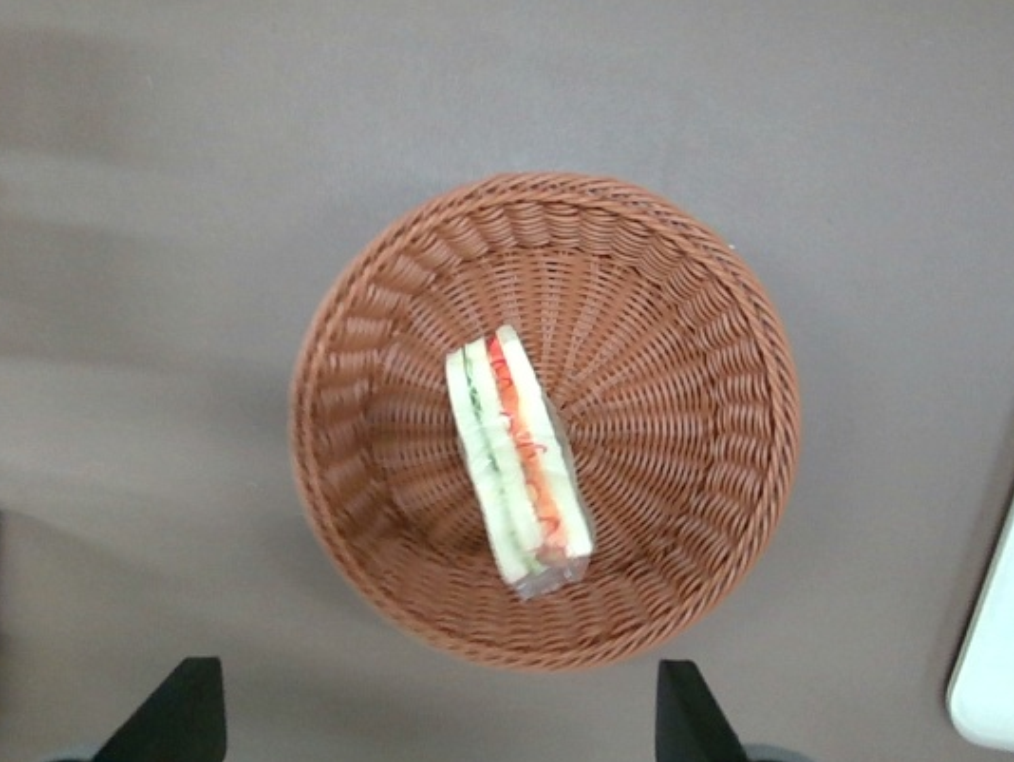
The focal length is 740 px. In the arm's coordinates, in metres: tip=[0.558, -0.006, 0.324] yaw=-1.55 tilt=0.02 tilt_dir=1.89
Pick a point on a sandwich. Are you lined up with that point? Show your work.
Sandwich: pixel (519, 466)
Going straight down, the gripper lands at: (484, 456)
Error right in the image ≈ 0.019 m
Error up in the image ≈ -0.003 m
Image right, in the arm's axes = (cos(yaw), sin(yaw)) = (cos(-1.55), sin(-1.55)) = (0.021, -1.000)
Image up, in the arm's axes = (-sin(yaw), cos(yaw)) = (1.000, 0.021)
Move = error right · image right + error up · image up = 0.019 · (0.021, -1.000) + (-0.003) · (1.000, 0.021) = (-0.003, -0.019) m
Goal = tip + move = (0.558, -0.006) + (-0.003, -0.019) = (0.555, -0.025) m
Distance to move = √((-0.003)² + (-0.019)²) = 0.019 m
Lined up (within 0.02 m)? 0.019 < 0.02, so yes
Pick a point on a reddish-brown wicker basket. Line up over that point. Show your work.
Reddish-brown wicker basket: pixel (705, 329)
Going straight down, the gripper lands at: (484, 456)
Error right in the image ≈ 0.132 m
Error up in the image ≈ 0.064 m
Image right, in the arm's axes = (cos(yaw), sin(yaw)) = (cos(-1.55), sin(-1.55)) = (0.021, -1.000)
Image up, in the arm's axes = (-sin(yaw), cos(yaw)) = (1.000, 0.021)
Move = error right · image right + error up · image up = 0.132 · (0.021, -1.000) + 0.064 · (1.000, 0.021) = (0.067, -0.131) m
Goal = tip + move = (0.558, -0.006) + (0.067, -0.131) = (0.625, -0.137) m
Distance to move = √(0.067² + (-0.131)²) = 0.147 m
Lined up before moving (within 0.02 m)? 0.147 ≥ 0.02, so no
